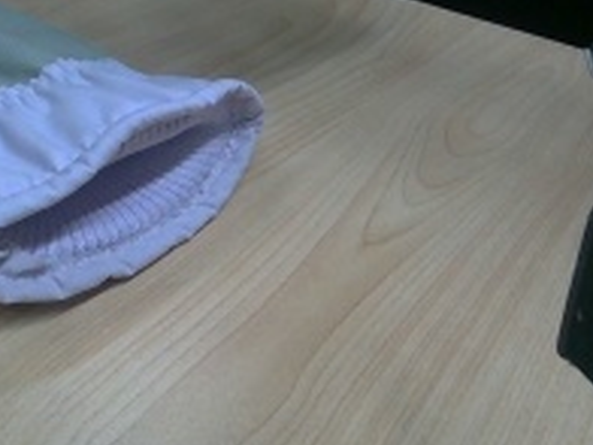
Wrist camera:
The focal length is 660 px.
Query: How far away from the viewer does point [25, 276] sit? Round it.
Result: Close to 16 centimeters.
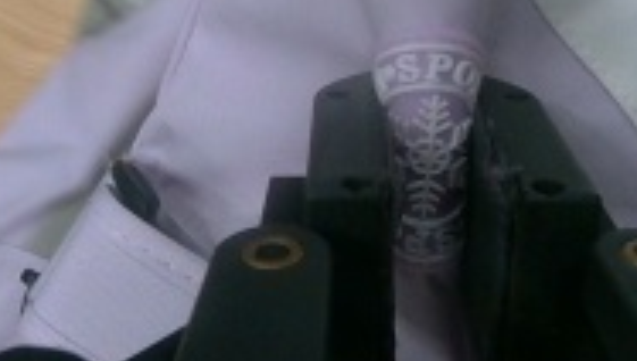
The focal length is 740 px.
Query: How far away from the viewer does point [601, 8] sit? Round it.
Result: Close to 12 centimeters.
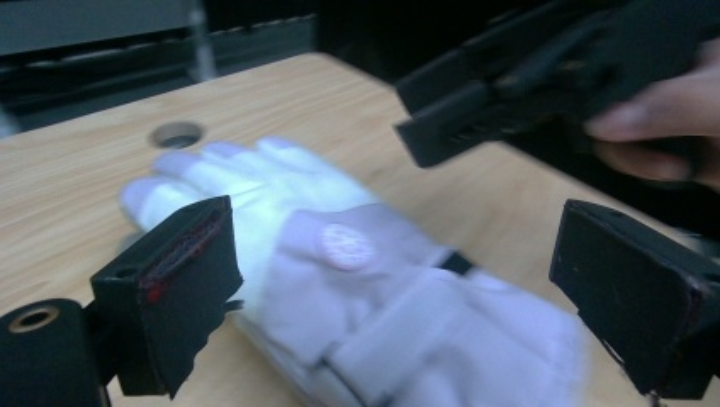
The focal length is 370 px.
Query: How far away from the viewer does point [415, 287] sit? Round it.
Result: Close to 17 centimeters.
